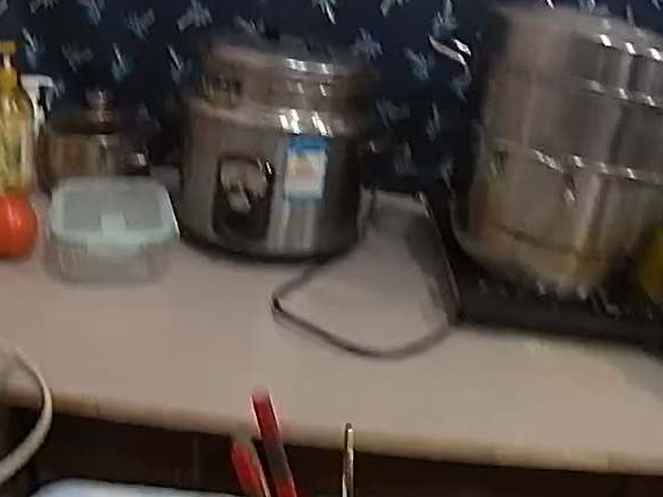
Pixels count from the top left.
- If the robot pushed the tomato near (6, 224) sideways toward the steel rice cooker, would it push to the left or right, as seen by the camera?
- right
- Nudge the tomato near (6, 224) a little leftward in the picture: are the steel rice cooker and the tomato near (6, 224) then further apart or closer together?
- further apart
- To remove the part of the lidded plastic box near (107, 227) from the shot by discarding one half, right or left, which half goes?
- left
